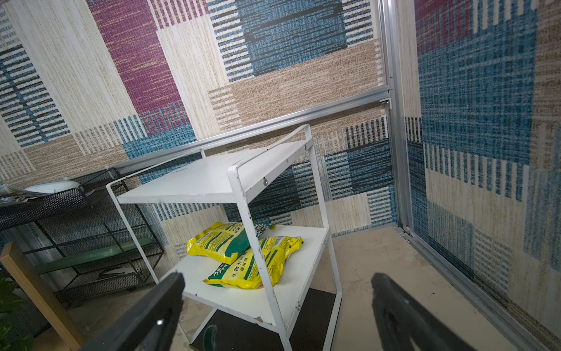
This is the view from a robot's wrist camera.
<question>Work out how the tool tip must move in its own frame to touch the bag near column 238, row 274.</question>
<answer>Left: 2.6 inches, down: 7.6 inches, forward: 6.2 inches</answer>
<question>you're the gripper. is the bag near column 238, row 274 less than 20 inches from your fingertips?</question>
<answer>Yes</answer>
